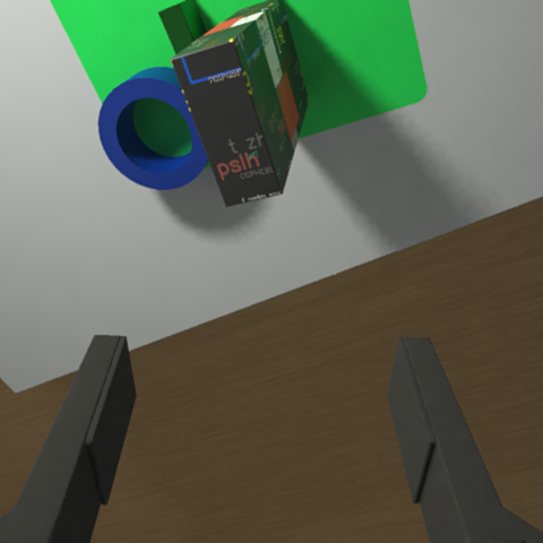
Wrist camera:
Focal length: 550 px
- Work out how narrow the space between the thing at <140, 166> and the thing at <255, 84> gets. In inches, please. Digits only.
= 2.1
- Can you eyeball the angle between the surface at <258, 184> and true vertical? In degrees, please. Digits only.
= 90
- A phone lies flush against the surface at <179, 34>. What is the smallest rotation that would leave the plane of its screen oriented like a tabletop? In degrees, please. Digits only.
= 0
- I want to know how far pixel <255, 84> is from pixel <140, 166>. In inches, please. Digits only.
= 10.0
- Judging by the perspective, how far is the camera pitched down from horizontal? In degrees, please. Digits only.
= 57
